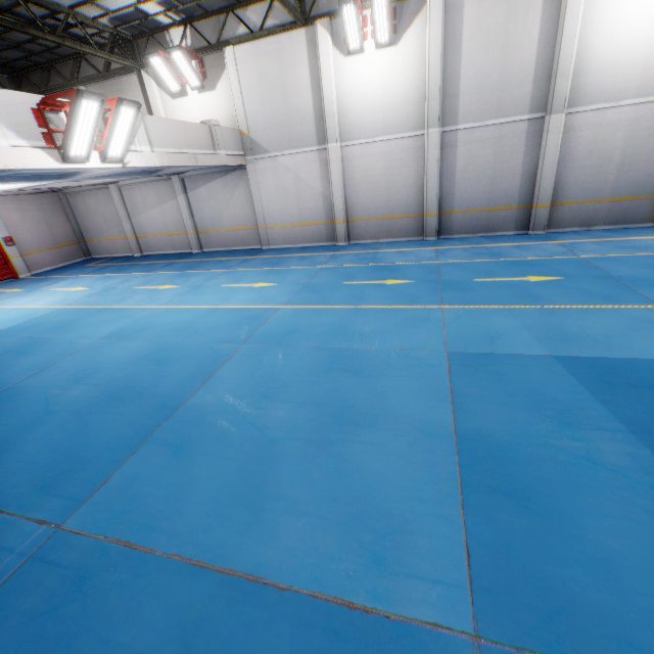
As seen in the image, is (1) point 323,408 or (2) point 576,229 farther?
(2) point 576,229

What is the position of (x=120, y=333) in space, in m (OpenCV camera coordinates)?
(-5.18, 0.17, 8.19)

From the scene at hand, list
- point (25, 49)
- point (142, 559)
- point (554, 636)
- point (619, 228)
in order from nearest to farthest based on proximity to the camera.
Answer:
point (554, 636) → point (142, 559) → point (619, 228) → point (25, 49)

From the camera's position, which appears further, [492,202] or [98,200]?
[98,200]

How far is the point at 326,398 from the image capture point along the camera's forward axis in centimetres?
491

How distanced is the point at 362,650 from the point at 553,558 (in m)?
1.69

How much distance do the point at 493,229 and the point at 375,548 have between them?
535 inches

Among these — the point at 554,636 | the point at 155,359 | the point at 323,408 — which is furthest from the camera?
the point at 155,359

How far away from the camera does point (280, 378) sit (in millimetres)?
5527

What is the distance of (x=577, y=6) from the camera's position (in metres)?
9.92

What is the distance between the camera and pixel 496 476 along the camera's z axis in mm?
3398

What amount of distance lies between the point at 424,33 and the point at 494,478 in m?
14.2

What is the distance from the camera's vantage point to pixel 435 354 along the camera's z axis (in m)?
5.68

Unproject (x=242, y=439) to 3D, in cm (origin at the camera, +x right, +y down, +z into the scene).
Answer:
(-111, 149, 430)

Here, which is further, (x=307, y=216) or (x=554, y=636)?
(x=307, y=216)

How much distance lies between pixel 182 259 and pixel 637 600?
1772 centimetres

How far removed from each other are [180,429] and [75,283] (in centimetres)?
1319

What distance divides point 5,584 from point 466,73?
52.8 feet

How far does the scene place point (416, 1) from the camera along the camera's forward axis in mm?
10992

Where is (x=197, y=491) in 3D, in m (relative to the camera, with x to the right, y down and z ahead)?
(-1.44, 1.83, 3.65)

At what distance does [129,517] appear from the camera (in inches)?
135

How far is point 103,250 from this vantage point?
19.4 m

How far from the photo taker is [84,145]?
743 cm
